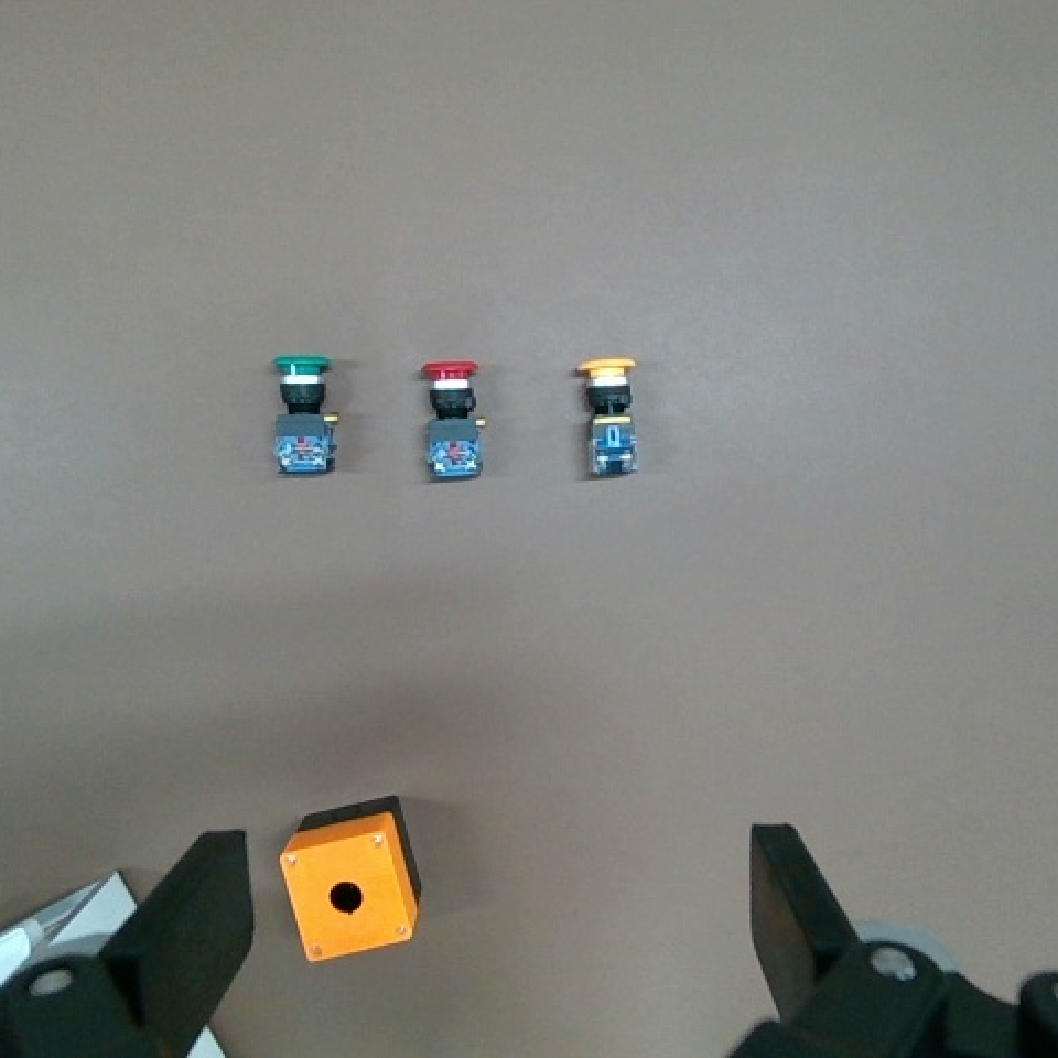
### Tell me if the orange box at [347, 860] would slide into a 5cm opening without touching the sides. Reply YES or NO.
NO

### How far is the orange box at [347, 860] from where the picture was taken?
around 0.57m

